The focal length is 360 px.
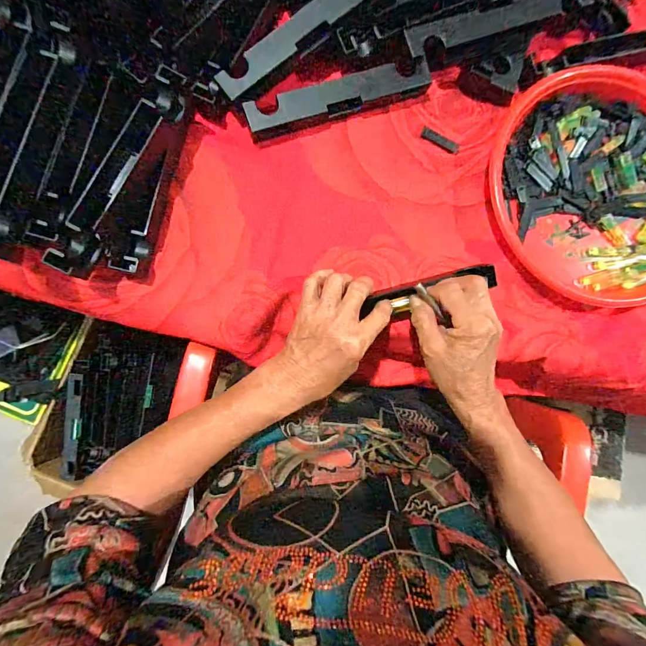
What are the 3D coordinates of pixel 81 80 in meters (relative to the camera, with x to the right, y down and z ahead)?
(-0.195, -0.197, 0.289)

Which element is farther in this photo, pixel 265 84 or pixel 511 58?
pixel 511 58

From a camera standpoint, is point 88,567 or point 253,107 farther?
point 253,107

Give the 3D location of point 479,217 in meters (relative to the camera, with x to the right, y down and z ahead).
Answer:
(0.171, -0.116, 0.391)

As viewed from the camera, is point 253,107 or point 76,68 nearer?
point 76,68

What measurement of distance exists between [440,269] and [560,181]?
167mm

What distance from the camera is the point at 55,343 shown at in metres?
0.732

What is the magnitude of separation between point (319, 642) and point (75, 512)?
0.651ft

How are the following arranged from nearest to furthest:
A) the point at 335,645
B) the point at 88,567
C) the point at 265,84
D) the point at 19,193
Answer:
the point at 335,645 → the point at 88,567 → the point at 19,193 → the point at 265,84

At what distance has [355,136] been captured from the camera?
0.377m

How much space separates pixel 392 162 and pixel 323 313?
194 millimetres

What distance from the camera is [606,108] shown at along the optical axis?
39.7 centimetres

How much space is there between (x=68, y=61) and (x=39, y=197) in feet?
0.358

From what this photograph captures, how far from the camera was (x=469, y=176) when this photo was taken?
1.285 feet

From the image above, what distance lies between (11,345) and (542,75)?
3.140ft

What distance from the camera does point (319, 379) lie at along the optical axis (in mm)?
309

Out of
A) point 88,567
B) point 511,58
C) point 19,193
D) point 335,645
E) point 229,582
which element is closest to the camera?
point 335,645

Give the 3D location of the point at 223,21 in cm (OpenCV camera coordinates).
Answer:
(-9.3, -28.1, 33.3)

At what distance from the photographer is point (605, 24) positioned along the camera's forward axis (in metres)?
0.387

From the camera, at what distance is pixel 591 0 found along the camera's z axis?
1.240 feet

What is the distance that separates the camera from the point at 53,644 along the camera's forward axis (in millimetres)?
182

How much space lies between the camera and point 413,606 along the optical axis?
0.201 metres

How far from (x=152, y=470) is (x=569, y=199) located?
49.5 cm
